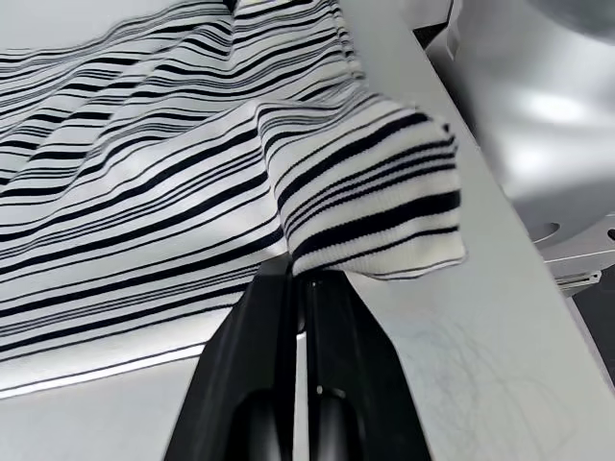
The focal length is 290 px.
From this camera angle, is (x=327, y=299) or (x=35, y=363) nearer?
(x=327, y=299)

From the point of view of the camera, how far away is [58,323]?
5.35 inches

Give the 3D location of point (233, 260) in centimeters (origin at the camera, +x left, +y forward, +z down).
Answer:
(3.0, 11.6, 0.5)

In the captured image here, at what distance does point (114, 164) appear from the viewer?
0.501 ft

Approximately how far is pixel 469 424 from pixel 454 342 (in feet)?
0.098

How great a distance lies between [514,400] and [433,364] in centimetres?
3.2

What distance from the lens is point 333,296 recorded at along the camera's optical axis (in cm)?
7.1

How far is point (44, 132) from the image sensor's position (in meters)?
0.189

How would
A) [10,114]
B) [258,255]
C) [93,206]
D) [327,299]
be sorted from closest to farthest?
[327,299]
[258,255]
[93,206]
[10,114]

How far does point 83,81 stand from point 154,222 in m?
0.153

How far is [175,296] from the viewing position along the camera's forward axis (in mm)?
125

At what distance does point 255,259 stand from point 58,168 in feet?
0.489

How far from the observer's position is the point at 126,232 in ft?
0.455

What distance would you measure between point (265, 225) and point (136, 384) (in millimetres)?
90

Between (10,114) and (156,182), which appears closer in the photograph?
(156,182)

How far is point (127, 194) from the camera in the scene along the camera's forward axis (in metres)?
0.145

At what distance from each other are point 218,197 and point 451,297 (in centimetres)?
10.8

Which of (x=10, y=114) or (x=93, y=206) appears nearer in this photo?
(x=93, y=206)

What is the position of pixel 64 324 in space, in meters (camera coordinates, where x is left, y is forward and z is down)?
(0.114, 0.135, 0.036)

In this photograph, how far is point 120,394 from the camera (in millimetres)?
126

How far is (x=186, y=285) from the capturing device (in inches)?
4.85

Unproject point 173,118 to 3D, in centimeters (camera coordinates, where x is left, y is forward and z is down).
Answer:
(7.5, 16.1, -7.1)

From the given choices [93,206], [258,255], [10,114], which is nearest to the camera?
[258,255]
